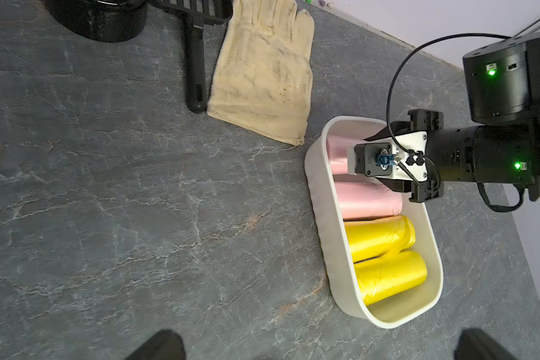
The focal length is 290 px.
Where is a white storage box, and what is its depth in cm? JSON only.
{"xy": [396, 310], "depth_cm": 35.9}
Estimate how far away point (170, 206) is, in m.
0.295
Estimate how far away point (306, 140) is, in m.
0.420
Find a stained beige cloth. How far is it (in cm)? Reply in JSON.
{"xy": [260, 95], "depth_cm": 39.1}
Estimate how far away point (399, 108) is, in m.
0.581
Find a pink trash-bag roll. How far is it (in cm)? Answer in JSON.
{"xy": [367, 200], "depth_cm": 38.4}
